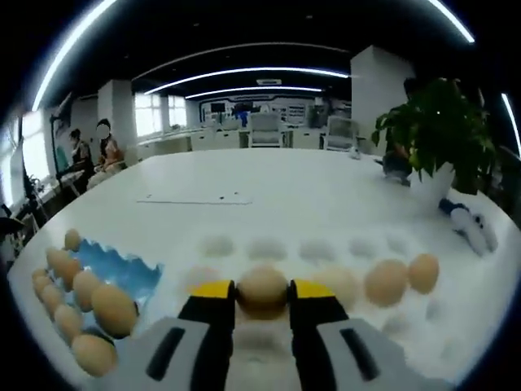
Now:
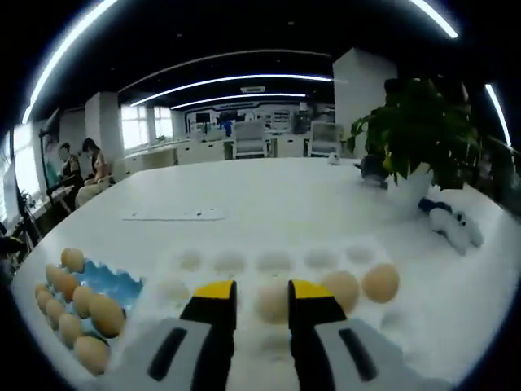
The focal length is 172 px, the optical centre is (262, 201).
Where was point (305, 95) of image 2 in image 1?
[321, 90]
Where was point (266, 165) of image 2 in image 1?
[285, 155]
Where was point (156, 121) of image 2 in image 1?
[170, 110]
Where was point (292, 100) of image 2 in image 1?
[308, 95]
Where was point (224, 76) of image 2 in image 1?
[239, 68]
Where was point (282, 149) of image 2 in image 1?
[298, 142]
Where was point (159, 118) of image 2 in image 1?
[173, 107]
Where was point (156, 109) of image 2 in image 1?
[170, 98]
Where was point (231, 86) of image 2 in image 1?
[247, 78]
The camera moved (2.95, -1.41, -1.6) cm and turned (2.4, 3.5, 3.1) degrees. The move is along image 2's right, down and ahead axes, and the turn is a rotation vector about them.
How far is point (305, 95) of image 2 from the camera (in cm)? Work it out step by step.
Match in image 1: (321, 90)
Lens distortion: too large to triangulate
Depth: about 547.4 cm
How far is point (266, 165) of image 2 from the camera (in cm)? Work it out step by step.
Match in image 1: (285, 155)
Lens distortion: small
With the camera's turn undone = (285, 155) rotated by (-2.4, -3.5, -3.1) degrees = (272, 162)
Parallax in x = 272 - 266 = 6 px, too small to triangulate
Depth: about 72.2 cm
